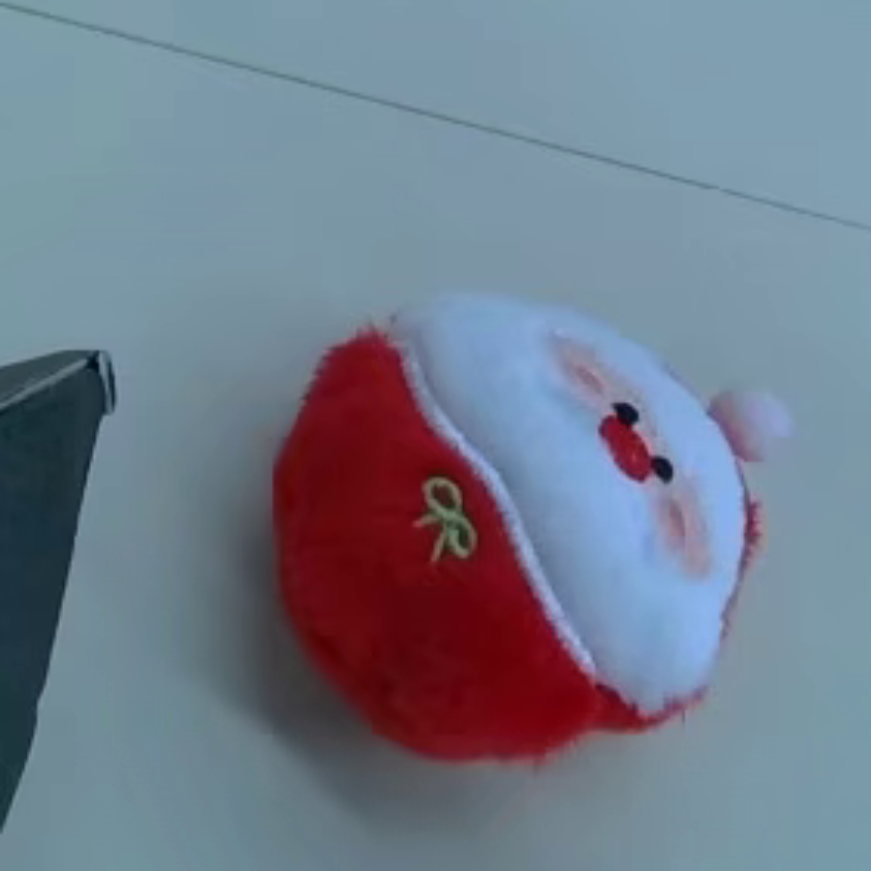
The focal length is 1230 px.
What's the camera depth reading for the red-and-white plush toy at (522, 522) (cm)? A rough figure will do. Don't use digits.
sixteen centimetres
Is the red-and-white plush toy at (522, 522) more than 3 centimetres in width? True or false?
true
